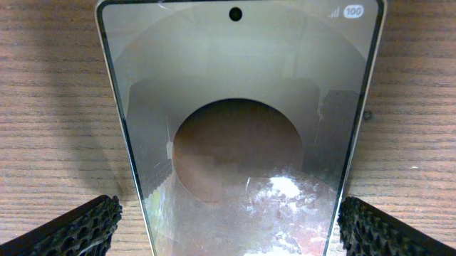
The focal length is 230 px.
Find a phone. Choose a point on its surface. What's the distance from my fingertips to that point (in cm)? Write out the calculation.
Where the fingertips would meet: at (227, 210), depth ≈ 9.5 cm
Phone: at (239, 74), depth ≈ 7.3 cm
Forward = object depth - fingertip depth = 7.3 - 9.5 = -2.2 cm
Right of the fingertips ≈ 0.4 cm
Down from the fingertips ≈ -5.1 cm
Straight-line distance = √(forward² + right² + down²) = √((-2.2)² + 0.4² + (-5.1)²) = 5.6 cm
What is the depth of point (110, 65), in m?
0.073
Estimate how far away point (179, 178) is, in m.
0.091
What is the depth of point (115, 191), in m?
0.099
